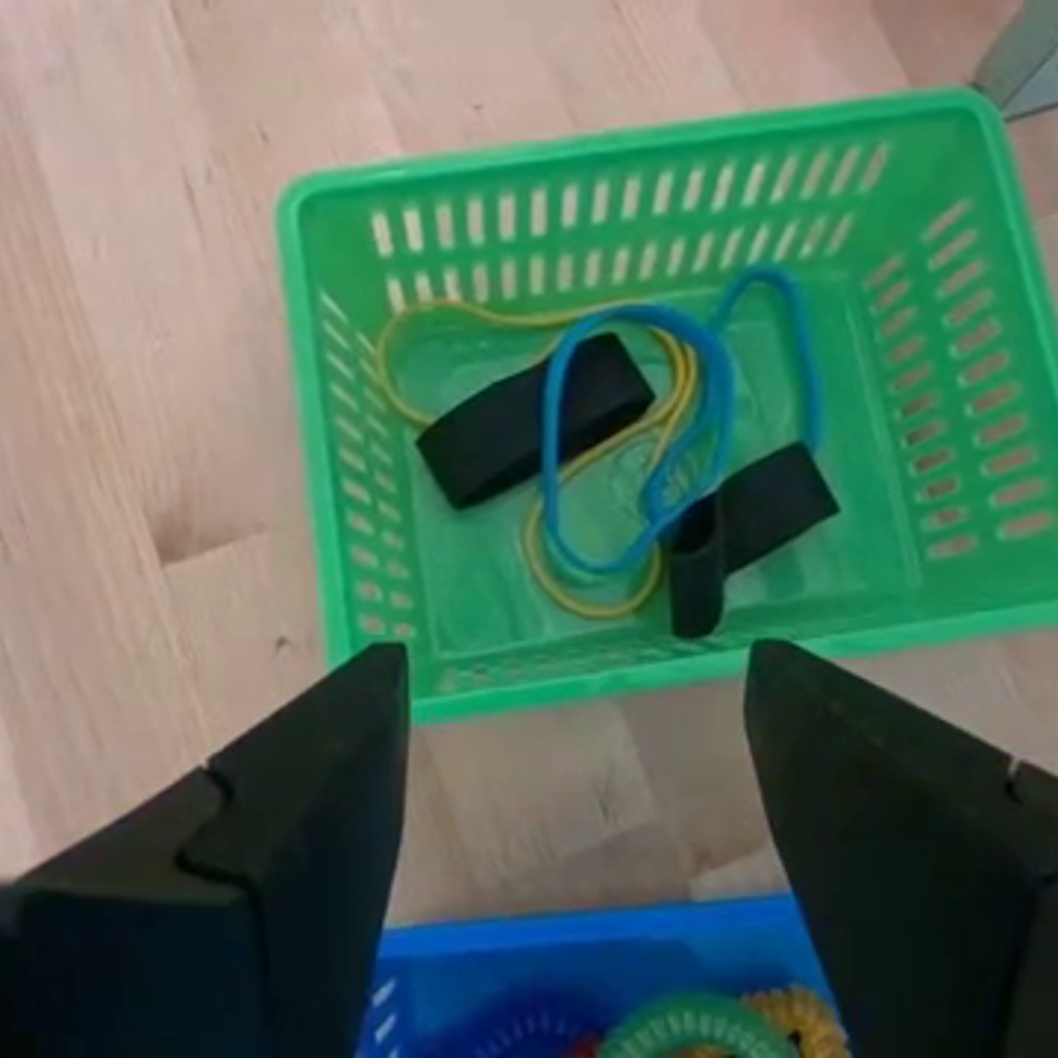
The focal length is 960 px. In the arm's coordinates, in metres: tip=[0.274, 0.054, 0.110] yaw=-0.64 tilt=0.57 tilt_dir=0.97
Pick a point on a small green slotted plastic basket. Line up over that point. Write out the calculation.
Small green slotted plastic basket: pixel (1000, 383)
Going straight down, the gripper lands at: (566, 701)
Offset right in the picture ≈ 0.094 m
Offset up in the picture ≈ 0.068 m
Picture right, in the arm's axes = (cos(yaw), sin(yaw)) = (cos(-0.64), sin(-0.64)) = (0.802, -0.597)
Picture up, in the arm's axes = (-sin(yaw), cos(yaw)) = (0.597, 0.802)
Move = offset right × picture right + offset up × picture up = 0.094 × (0.802, -0.597) + 0.068 × (0.597, 0.802) = (0.116, -0.002) m
New position = tip + move = (0.274, 0.054) + (0.116, -0.002) = (0.390, 0.052) m
Distance to move = √(0.116² + (-0.002)²) = 0.116 m
Lined up before moving (within 0.02 m)? 0.116 ≥ 0.02, so no
